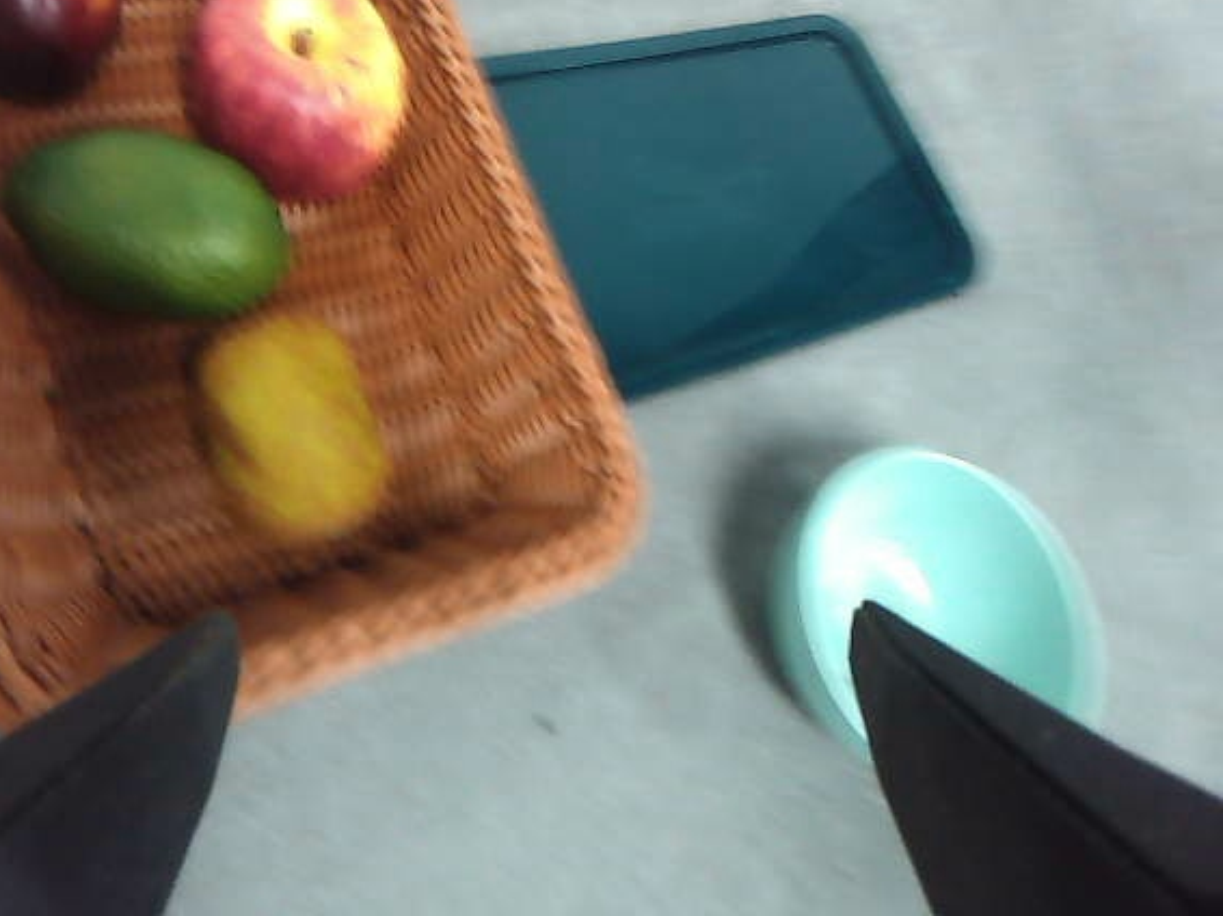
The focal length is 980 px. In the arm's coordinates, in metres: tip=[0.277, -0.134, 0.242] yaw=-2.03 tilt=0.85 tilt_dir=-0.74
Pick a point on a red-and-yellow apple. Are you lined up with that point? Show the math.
Red-and-yellow apple: at (299, 78)
Going straight down, the gripper lands at: (345, 782)
Gap right in the image ≈ -0.042 m
Gap up in the image ≈ 0.199 m
Image right, in the arm's axes = (cos(yaw), sin(yaw)) = (cos(-2.03), sin(-2.03)) = (-0.443, -0.896)
Image up, in the arm's axes = (-sin(yaw), cos(yaw)) = (0.896, -0.443)
Move = gap right * image right + gap up * image up = -0.042 * (-0.443, -0.896) + 0.199 * (0.896, -0.443) = (0.197, -0.051) m
New position = tip + move = (0.277, -0.134) + (0.197, -0.051) = (0.474, -0.185) m
Length of the move = sqrt(0.197^2 + (-0.051)^2) = 0.203 m
Lined up (within 0.02 m)? 0.203 >= 0.02, so no
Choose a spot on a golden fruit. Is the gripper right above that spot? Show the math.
Golden fruit: at (290, 426)
Going straight down, the gripper lands at: (345, 782)
Gap right in the image ≈ -0.031 m
Gap up in the image ≈ 0.093 m
Image right, in the arm's axes = (cos(yaw), sin(yaw)) = (cos(-2.03), sin(-2.03)) = (-0.443, -0.896)
Image up, in the arm's axes = (-sin(yaw), cos(yaw)) = (0.896, -0.443)
Move = gap right * image right + gap up * image up = -0.031 * (-0.443, -0.896) + 0.093 * (0.896, -0.443) = (0.097, -0.013) m
New position = tip + move = (0.277, -0.134) + (0.097, -0.013) = (0.374, -0.147) m
Length of the move = sqrt(0.097^2 + (-0.013)^2) = 0.098 m
Lined up (within 0.02 m)? 0.098 >= 0.02, so no
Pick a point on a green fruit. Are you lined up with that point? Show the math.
Green fruit: at (150, 223)
Going straight down, the gripper lands at: (345, 782)
Gap right in the image ≈ -0.078 m
Gap up in the image ≈ 0.149 m
Image right, in the arm's axes = (cos(yaw), sin(yaw)) = (cos(-2.03), sin(-2.03)) = (-0.443, -0.896)
Image up, in the arm's axes = (-sin(yaw), cos(yaw)) = (0.896, -0.443)
Move = gap right * image right + gap up * image up = -0.078 * (-0.443, -0.896) + 0.149 * (0.896, -0.443) = (0.168, 0.004) m
New position = tip + move = (0.277, -0.134) + (0.168, 0.004) = (0.445, -0.130) m
Length of the move = sqrt(0.168^2 + 0.004^2) = 0.168 m
Lined up (within 0.02 m)? 0.168 >= 0.02, so no
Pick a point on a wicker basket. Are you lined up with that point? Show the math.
Wicker basket: at (554, 376)
Going straight down, the gripper lands at: (345, 782)
Gap right in the image ≈ 0.051 m
Gap up in the image ≈ 0.122 m
Image right, in the arm's axes = (cos(yaw), sin(yaw)) = (cos(-2.03), sin(-2.03)) = (-0.443, -0.896)
Image up, in the arm's axes = (-sin(yaw), cos(yaw)) = (0.896, -0.443)
Move = gap right * image right + gap up * image up = 0.051 * (-0.443, -0.896) + 0.122 * (0.896, -0.443) = (0.087, -0.100) m
New position = tip + move = (0.277, -0.134) + (0.087, -0.100) = (0.364, -0.234) m
Length of the move = sqrt(0.087^2 + (-0.100)^2) = 0.133 m
Lined up (within 0.02 m)? 0.133 >= 0.02, so no
